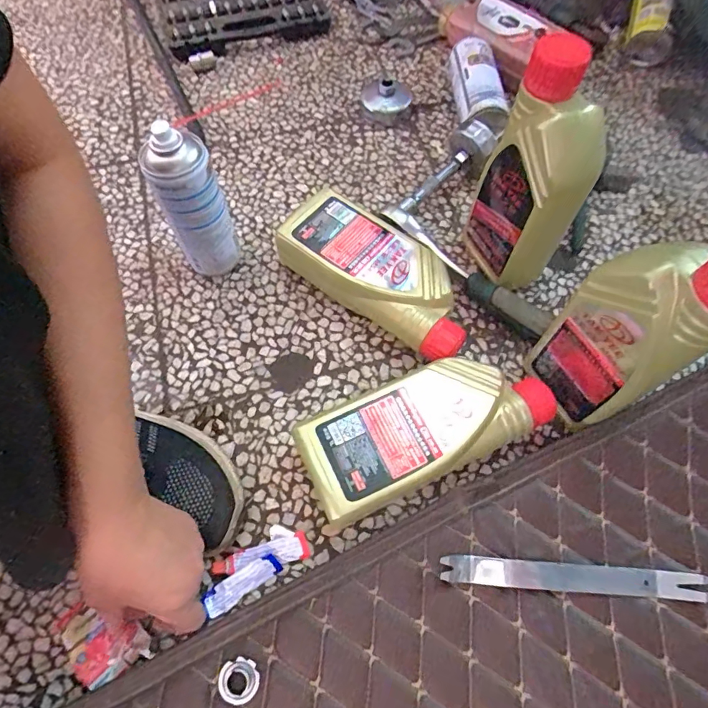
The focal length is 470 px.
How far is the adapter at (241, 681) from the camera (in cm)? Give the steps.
Endpoints: (238, 656), (238, 706)
Real size ≈ 4.0 cm
Size in pixels = 706 − 656 = 50 px
Depth = focal length × real size / size in pixels = 470 × 4.0 / 50 = 37.6 cm
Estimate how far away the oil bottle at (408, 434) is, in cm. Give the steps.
Endpoints: (314, 492), (540, 380)
Real size ≈ 24.5 cm
Size in pixels = √((540 − 314)² + (492 − 380)²) = 252 px
Depth = focal length × real size / size in pixels = 470 × 24.5 / 252 = 45.7 cm
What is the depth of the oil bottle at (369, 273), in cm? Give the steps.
Endpoints: (281, 224), (465, 339)
Real size ≈ 24.9 cm
Size in pixels = √((465 − 281)² + (339 − 224)²) = 217 px
Depth = focal length × real size / size in pixels = 470 × 24.9 / 217 = 53.9 cm
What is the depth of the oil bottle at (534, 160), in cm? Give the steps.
Endpoints: (589, 46), (492, 281)
Real size ≈ 26.0 cm
Size in pixels = √((589 − 492)² + (281 − 46)²) = 254 px
Depth = focal length × real size / size in pixels = 470 × 26.0 / 254 = 48.1 cm
